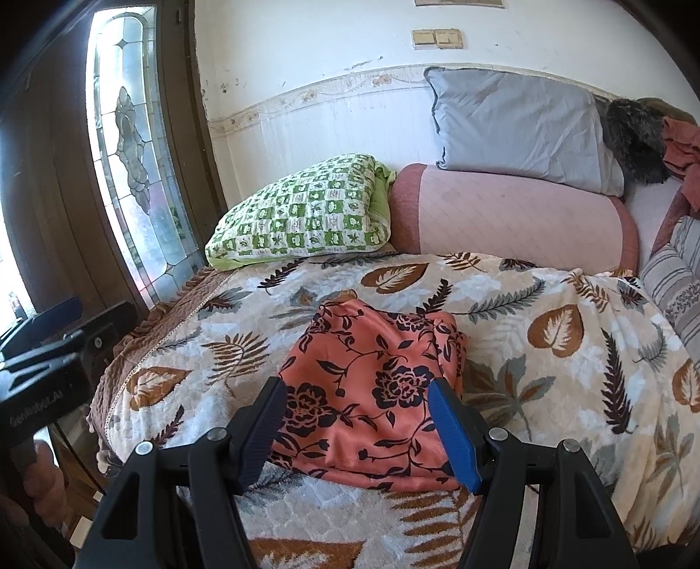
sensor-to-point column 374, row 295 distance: 546 mm
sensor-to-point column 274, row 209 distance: 649 mm
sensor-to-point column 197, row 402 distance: 342 mm
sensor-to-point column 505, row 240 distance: 604 mm
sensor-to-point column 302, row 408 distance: 269 mm
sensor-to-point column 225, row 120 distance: 965 mm
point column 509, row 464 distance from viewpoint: 61 mm
